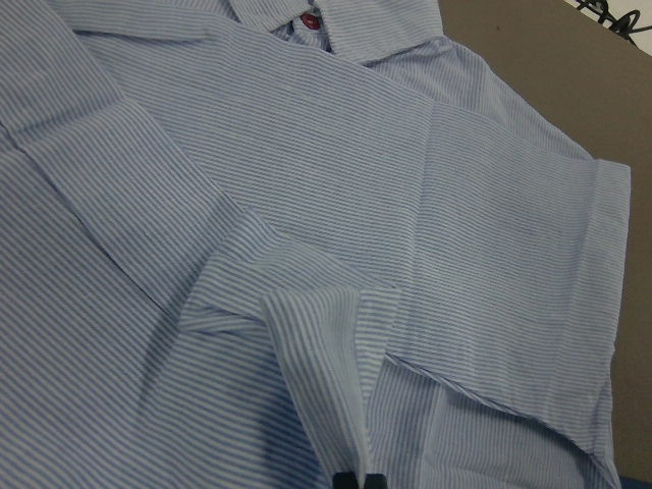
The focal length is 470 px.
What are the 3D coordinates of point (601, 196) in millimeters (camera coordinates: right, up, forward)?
(209, 39, 359)

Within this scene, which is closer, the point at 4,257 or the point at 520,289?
the point at 4,257

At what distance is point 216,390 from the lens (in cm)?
21.0

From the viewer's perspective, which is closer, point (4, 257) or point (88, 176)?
point (4, 257)

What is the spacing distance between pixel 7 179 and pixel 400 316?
7.90 inches

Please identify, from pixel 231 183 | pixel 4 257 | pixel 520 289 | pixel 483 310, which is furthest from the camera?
pixel 520 289

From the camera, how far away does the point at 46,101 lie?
0.23 metres

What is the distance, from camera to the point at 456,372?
261 mm

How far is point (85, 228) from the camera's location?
215 mm

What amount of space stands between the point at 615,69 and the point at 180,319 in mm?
442

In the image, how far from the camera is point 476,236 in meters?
0.30

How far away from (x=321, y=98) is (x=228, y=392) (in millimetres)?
178

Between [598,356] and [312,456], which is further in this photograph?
[598,356]

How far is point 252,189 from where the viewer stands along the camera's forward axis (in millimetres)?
253

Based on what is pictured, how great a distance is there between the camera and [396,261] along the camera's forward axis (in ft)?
0.89

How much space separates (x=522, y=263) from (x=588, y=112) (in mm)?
173

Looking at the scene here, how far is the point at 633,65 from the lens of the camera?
0.45 m

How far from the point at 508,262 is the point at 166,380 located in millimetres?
221

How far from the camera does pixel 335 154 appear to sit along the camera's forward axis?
0.921 feet

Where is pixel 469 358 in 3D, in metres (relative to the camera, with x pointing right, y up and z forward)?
(0.080, -0.063, 0.267)

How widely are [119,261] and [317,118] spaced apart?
13.9 cm

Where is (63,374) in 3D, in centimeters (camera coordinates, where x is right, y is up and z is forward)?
(-10.8, -5.2, 19.5)

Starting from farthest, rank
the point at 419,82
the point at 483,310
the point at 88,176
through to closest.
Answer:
the point at 419,82, the point at 483,310, the point at 88,176
